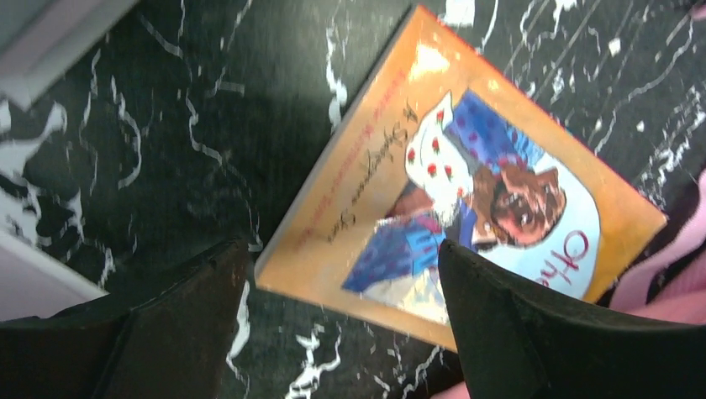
[request] What's the depth to pixel 149,342, in inches?
[reply] 2.9
[request] How much distance separates the camera from pixel 306,228, in inches?
[reply] 6.2
[request] Which is the more faraway one, pixel 190,276 or pixel 399,162?
[reply] pixel 399,162
[request] What is the depth value of pixel 620,91, in inches?
[reply] 6.9
